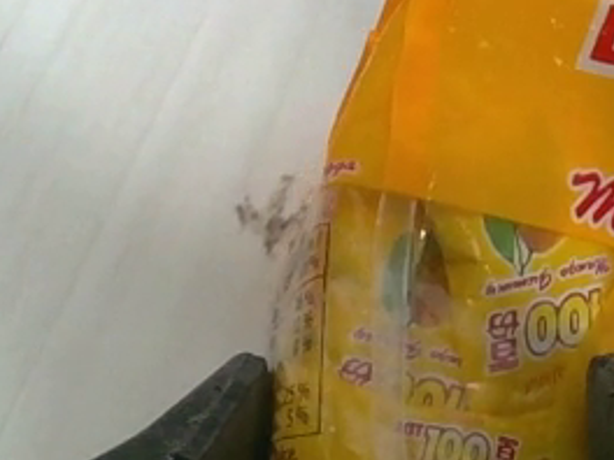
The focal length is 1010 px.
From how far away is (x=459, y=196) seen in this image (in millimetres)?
141

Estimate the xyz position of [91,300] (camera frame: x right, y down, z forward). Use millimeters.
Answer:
(-37, 13, 182)

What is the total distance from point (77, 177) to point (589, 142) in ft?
0.312

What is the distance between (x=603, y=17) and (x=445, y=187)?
0.040 metres

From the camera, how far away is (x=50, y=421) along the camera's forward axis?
17.0cm

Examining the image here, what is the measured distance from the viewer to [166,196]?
195 millimetres

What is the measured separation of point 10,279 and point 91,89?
0.141ft

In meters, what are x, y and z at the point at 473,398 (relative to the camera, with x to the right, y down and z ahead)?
(0.022, 0.022, 0.130)

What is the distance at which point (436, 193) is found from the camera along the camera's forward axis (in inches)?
5.52

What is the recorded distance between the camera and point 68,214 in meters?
0.189

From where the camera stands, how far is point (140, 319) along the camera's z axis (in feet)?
0.598

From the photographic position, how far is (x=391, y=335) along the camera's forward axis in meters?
0.132

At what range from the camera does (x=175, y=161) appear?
0.199 metres

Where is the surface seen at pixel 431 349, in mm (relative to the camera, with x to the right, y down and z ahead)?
(17, 16, 132)

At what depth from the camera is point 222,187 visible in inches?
7.83

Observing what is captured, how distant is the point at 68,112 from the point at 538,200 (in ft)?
0.320
